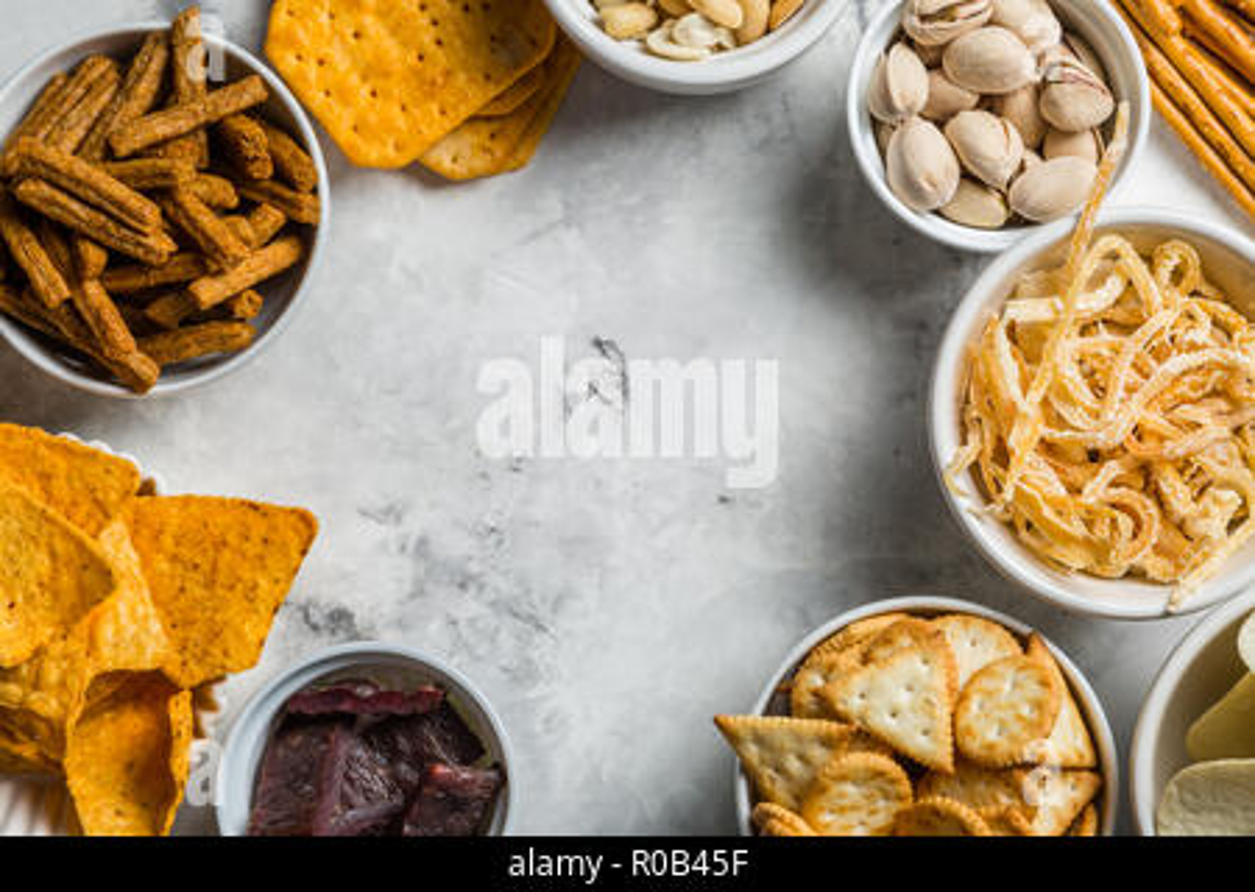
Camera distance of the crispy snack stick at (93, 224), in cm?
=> 56.8 cm.
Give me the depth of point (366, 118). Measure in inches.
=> 23.7 in.
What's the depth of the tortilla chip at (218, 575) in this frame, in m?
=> 0.579 m.
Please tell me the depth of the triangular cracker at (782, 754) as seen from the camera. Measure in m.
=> 0.559 m.
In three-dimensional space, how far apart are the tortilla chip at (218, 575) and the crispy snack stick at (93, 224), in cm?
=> 10.2 cm.
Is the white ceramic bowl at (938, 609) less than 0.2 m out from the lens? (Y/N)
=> N.
